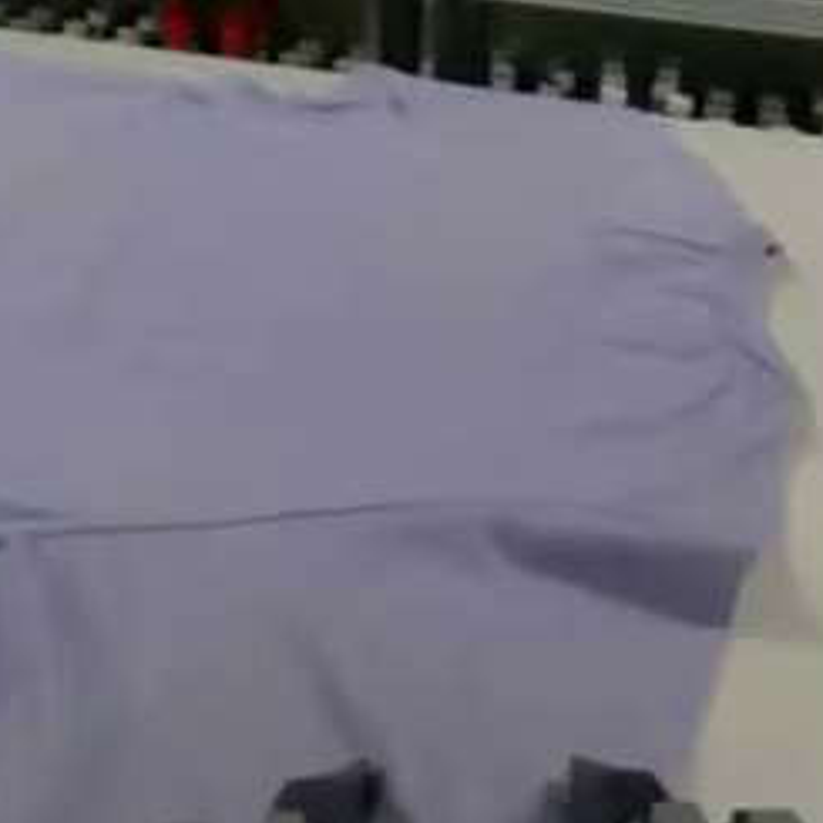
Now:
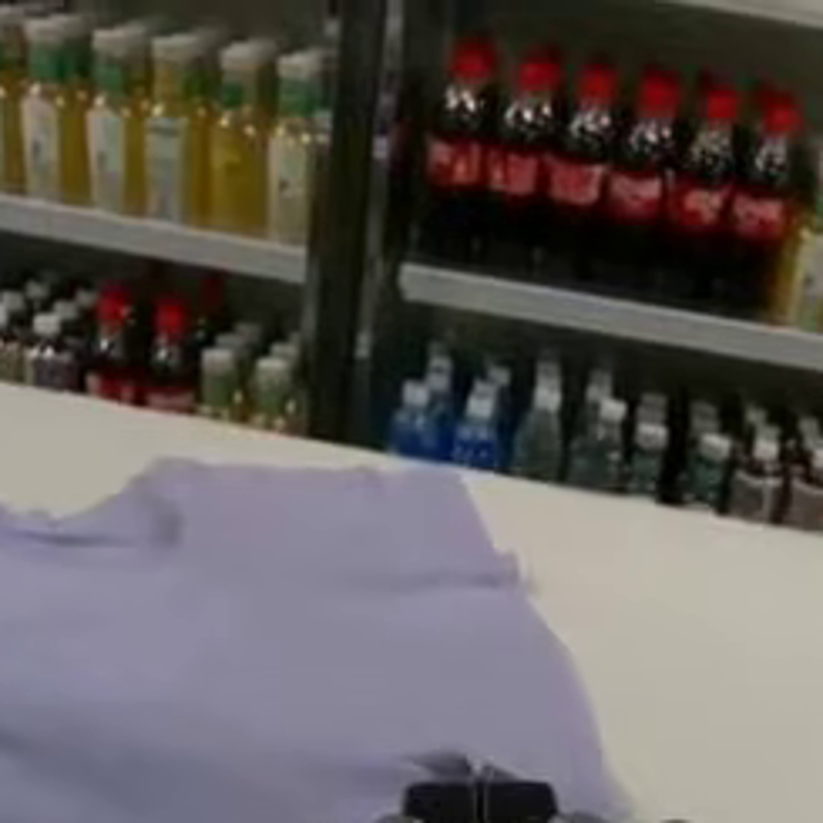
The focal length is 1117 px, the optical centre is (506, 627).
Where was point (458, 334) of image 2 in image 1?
[519, 40]
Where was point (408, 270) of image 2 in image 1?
out of view
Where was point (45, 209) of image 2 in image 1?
out of view
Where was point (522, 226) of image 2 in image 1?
out of view
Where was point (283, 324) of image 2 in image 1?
[345, 39]
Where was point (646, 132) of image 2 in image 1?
out of view
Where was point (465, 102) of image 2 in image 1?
out of view
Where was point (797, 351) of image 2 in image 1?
out of view
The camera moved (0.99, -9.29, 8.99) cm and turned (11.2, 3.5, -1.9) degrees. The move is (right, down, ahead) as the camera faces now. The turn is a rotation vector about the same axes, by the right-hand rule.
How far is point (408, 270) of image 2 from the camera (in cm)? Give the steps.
In image 1: out of view, so can't triangulate
Estimated depth ≈ 129.3 cm
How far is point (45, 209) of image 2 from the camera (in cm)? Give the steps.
In image 1: out of view, so can't triangulate
Estimated depth ≈ 129.6 cm
